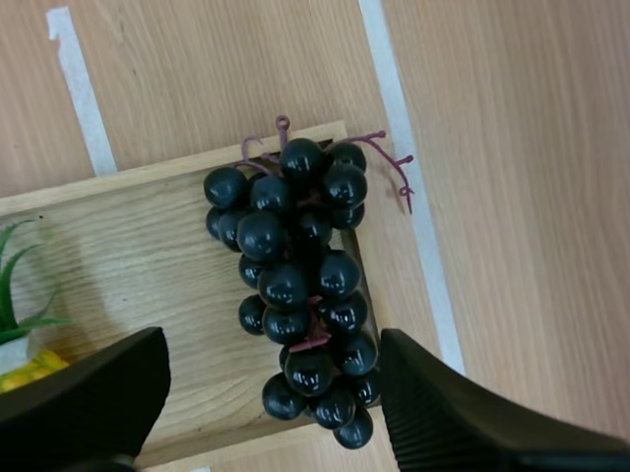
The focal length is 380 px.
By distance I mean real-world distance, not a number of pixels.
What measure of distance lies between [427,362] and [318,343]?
76 millimetres

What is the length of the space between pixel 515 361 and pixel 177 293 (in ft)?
0.685

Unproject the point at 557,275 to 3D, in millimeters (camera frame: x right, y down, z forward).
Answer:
(149, 22, 234)

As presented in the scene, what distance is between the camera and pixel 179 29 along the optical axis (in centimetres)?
20.4

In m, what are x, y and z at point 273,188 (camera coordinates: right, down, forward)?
(-0.019, -0.022, 0.165)

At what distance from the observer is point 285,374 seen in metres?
0.163

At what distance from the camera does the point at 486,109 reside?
0.726 ft

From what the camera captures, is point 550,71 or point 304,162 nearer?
point 304,162

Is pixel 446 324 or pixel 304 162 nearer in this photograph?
pixel 304 162

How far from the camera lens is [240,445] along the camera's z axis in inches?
8.08

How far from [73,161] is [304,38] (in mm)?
143

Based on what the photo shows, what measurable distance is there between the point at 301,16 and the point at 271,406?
7.94 inches

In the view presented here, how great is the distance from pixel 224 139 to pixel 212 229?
54mm

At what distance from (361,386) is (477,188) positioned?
0.436ft

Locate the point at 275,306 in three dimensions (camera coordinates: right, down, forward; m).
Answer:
(-0.017, 0.027, 0.156)

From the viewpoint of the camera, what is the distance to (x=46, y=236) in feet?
0.662

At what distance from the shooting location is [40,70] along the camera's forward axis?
7.88 inches

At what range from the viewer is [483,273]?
0.756 ft

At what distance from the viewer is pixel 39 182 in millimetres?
205

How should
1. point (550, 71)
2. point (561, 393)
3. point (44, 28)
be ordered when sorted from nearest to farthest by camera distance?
point (44, 28)
point (550, 71)
point (561, 393)

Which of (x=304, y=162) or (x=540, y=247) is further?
(x=540, y=247)

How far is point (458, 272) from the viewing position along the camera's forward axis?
0.229 metres

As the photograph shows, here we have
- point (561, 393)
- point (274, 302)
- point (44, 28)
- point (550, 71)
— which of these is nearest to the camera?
point (274, 302)
